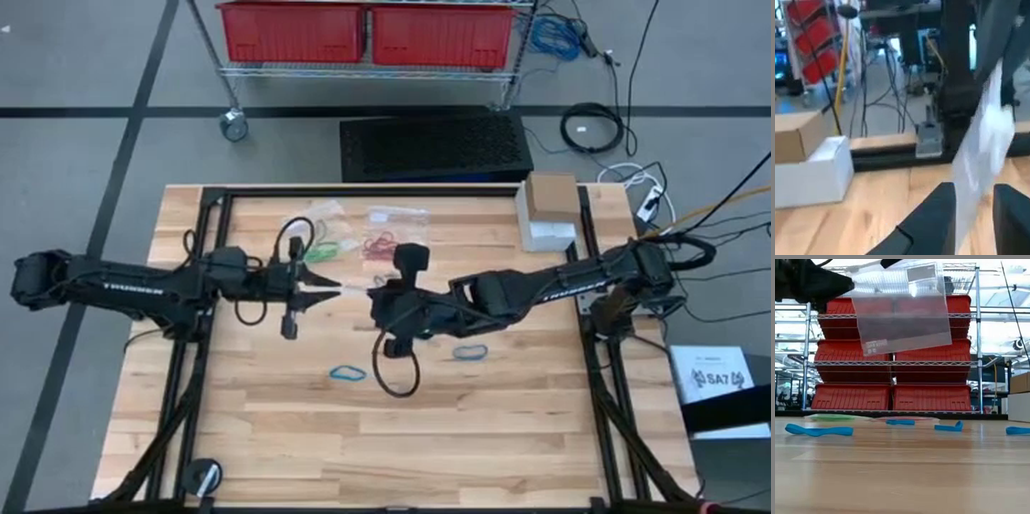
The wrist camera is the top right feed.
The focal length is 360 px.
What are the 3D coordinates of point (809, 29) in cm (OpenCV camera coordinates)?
(-90.1, -96.7, 369.1)

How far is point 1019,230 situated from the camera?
7.6 centimetres

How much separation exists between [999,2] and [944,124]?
1.691 ft

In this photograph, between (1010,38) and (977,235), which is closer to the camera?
(1010,38)

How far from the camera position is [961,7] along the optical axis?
0.549 m

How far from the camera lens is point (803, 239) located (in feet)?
1.706

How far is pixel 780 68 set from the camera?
4023 millimetres

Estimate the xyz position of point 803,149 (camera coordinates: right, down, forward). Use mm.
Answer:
(-151, 35, 571)

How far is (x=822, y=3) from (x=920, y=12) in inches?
113.78

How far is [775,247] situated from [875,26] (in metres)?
0.681

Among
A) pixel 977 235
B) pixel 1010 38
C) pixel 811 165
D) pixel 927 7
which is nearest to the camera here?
pixel 1010 38

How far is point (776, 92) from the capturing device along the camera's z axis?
4.078 meters

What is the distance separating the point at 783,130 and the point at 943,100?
0.260 metres

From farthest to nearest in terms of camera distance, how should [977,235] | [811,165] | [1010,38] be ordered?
[811,165], [977,235], [1010,38]

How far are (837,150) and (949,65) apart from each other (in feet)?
0.765

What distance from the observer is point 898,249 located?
6.4cm

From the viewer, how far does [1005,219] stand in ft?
0.287

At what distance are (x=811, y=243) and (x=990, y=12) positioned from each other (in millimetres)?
443

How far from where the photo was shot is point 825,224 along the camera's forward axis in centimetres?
54.8

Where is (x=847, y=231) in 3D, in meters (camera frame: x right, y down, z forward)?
(-0.078, 0.150, 0.523)

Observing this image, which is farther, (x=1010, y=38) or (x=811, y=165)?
(x=811, y=165)

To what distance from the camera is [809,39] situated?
366.2cm

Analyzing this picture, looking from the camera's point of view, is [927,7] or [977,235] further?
[927,7]
